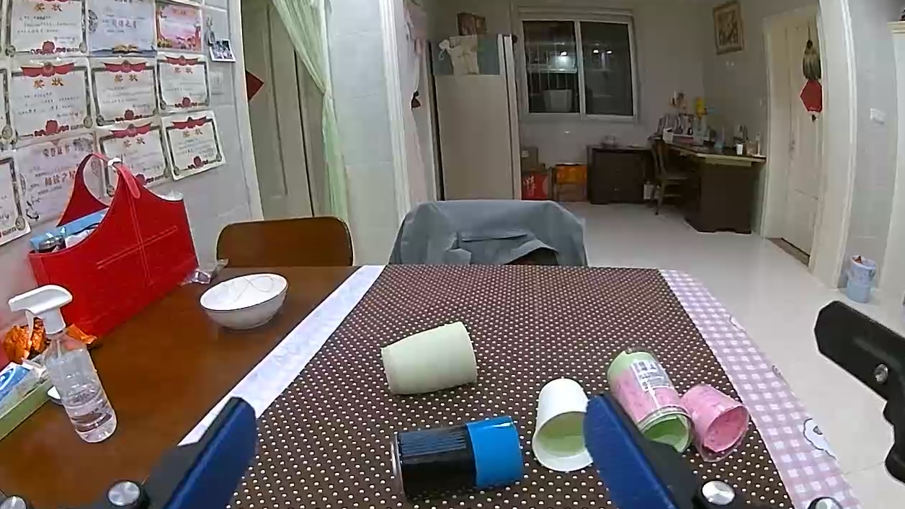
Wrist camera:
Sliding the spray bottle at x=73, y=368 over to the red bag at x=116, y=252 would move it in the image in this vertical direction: up.
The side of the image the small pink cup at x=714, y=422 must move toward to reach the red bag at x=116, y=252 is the left.
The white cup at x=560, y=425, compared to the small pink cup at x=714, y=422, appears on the left side in the image.
